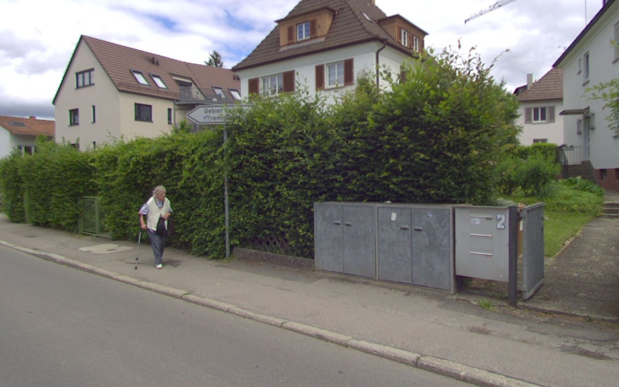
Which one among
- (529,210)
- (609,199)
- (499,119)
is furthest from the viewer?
(609,199)

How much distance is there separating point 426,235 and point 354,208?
123 centimetres

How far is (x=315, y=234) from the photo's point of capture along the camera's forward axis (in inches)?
280

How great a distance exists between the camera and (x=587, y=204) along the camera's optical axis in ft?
42.0

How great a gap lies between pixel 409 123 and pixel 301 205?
2.28 meters

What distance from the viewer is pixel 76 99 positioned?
3621cm

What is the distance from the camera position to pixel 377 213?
6.28 m

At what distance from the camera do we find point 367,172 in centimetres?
703

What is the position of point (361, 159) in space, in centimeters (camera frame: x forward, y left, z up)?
(698, -84, 52)

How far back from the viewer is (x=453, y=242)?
5549 millimetres

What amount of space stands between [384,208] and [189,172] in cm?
450

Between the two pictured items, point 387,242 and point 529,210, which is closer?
point 529,210

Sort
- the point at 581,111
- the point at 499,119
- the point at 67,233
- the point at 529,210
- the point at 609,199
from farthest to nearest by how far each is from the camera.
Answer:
1. the point at 581,111
2. the point at 67,233
3. the point at 609,199
4. the point at 499,119
5. the point at 529,210

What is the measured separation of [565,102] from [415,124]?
75.0ft

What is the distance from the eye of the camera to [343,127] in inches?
296

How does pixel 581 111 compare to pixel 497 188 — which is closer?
pixel 497 188

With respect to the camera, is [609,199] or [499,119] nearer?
[499,119]

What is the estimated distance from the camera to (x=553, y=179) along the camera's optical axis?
13852mm

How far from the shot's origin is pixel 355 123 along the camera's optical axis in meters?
7.46

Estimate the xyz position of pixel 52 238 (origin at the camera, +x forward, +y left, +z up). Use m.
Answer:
(13.98, 7.98, -1.34)

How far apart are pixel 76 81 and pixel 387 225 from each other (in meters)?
37.5

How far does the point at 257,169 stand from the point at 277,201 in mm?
675

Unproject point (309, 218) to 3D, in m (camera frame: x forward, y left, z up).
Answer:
(7.41, 0.00, -0.40)
